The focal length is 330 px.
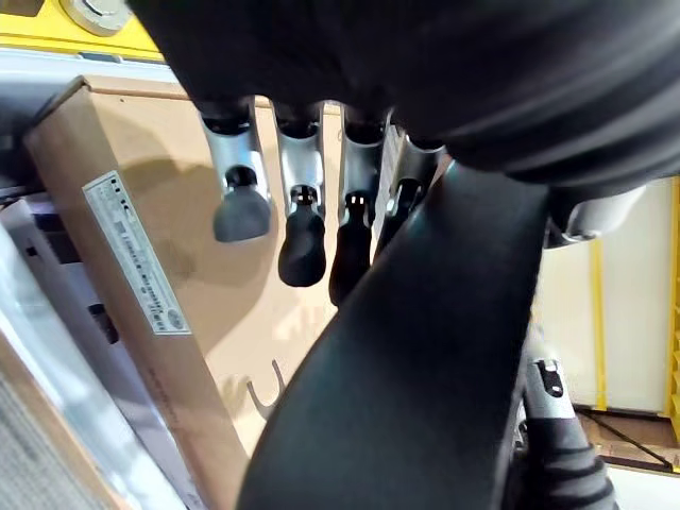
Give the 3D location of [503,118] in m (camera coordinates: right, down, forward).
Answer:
(0.028, -0.028, 0.060)

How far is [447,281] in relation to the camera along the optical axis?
0.216ft

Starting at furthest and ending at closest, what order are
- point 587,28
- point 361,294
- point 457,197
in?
point 457,197 → point 361,294 → point 587,28

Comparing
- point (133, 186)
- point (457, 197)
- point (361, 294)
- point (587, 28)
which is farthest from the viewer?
point (133, 186)

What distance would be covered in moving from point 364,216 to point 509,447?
0.09 m

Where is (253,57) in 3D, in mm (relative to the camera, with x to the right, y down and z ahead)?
(-19, -45, 69)

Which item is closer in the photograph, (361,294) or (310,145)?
(361,294)

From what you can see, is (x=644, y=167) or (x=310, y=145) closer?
(x=644, y=167)

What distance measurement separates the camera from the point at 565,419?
16.9cm

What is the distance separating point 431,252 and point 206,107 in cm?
7.5

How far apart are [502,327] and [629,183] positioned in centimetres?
4.8

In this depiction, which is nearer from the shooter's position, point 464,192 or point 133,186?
point 464,192

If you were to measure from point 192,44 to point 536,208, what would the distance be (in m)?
0.09

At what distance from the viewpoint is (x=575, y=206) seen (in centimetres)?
8.6

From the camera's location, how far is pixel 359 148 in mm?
109

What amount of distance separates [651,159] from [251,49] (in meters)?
0.08

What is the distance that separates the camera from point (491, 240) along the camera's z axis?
0.250 feet

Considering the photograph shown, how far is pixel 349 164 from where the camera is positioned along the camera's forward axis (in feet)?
0.38

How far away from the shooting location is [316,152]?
0.12 m

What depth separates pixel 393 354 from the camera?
5.4 centimetres

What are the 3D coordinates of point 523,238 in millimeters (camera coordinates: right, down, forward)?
(43, -9, 81)

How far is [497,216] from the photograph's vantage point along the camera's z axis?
84 millimetres

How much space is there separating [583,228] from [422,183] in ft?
0.16
